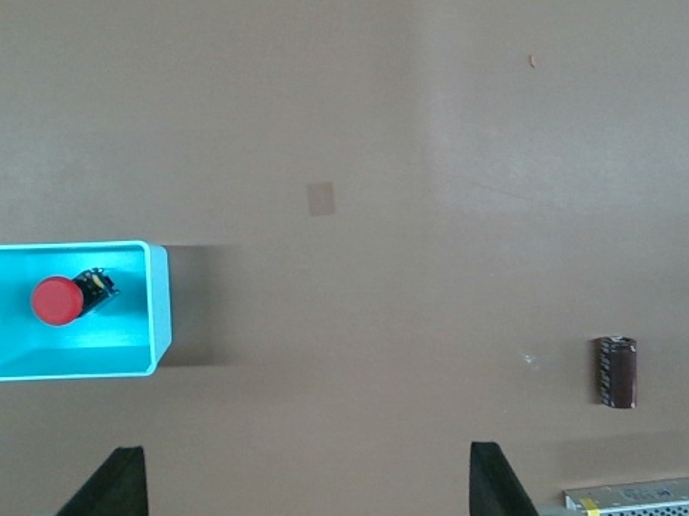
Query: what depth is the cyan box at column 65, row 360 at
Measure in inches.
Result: About 18.6 inches.
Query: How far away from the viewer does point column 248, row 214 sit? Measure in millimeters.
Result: About 501 millimeters.
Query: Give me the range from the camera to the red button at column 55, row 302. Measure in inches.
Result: About 16.7 inches.
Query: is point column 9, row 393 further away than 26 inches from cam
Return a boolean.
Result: False
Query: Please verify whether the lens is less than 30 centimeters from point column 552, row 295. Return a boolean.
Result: False
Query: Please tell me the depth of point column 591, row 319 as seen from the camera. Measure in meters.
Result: About 0.516 meters.
